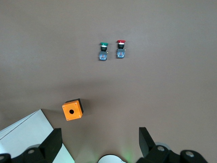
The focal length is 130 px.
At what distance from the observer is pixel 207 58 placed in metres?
0.62

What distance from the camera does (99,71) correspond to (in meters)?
0.64

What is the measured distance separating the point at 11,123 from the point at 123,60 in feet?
2.21

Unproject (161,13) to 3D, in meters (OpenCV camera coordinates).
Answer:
(0.237, -0.309, 0.586)

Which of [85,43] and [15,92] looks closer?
[85,43]

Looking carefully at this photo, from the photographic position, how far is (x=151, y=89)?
0.65 meters

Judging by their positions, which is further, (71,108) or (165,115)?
(165,115)

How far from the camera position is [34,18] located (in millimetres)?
593

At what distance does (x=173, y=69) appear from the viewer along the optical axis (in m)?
0.64

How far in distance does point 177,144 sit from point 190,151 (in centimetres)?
75.0

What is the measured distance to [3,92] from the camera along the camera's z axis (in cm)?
65.7

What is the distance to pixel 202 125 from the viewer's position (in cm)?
69.1

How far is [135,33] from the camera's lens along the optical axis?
0.60 meters

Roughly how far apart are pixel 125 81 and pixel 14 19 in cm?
58.6

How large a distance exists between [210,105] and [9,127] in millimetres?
976

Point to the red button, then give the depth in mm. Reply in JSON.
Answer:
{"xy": [121, 49], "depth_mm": 592}

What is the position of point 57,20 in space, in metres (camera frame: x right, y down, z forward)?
(-0.235, -0.280, 0.594)

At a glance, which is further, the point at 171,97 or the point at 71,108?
the point at 171,97
